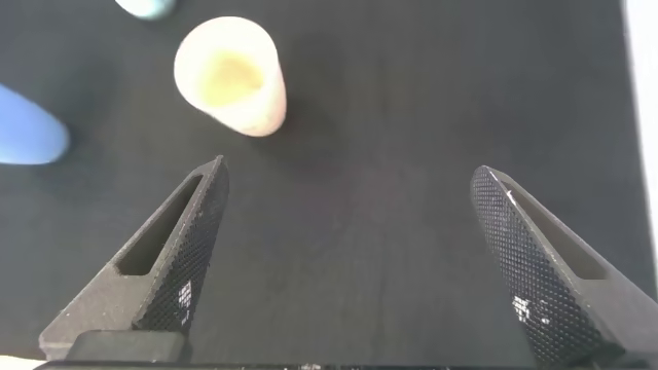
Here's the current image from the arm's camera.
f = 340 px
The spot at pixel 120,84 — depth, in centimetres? Roughly 37cm
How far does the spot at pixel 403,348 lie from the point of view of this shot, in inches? Roughly 12in
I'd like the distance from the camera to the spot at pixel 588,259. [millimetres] Roughly 83mm
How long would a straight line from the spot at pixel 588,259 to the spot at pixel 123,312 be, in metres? Roughly 0.11m
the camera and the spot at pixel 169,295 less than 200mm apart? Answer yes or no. Yes
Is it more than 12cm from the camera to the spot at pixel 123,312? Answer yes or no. No
